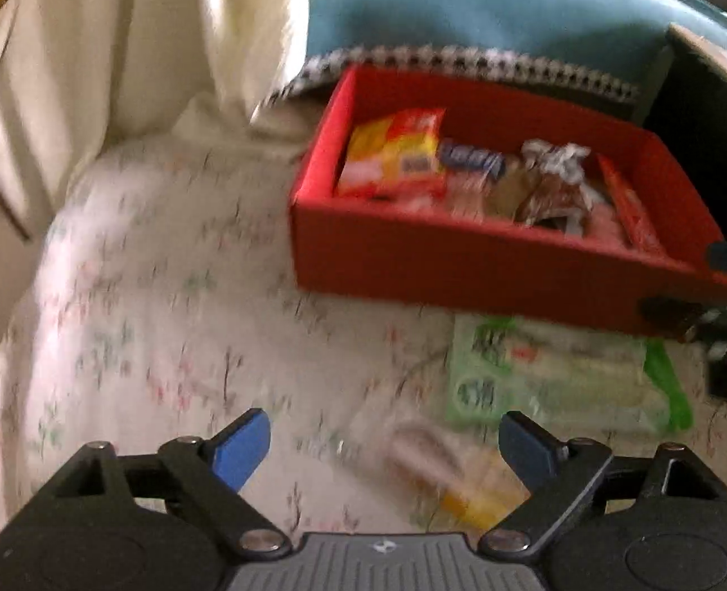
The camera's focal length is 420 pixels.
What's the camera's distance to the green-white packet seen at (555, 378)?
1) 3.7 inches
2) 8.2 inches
2
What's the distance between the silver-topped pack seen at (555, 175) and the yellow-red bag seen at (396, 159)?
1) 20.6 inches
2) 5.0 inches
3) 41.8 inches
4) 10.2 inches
2
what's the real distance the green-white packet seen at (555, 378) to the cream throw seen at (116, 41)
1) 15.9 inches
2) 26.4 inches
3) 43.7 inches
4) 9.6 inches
1
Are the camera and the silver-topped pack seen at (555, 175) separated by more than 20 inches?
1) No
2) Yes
1
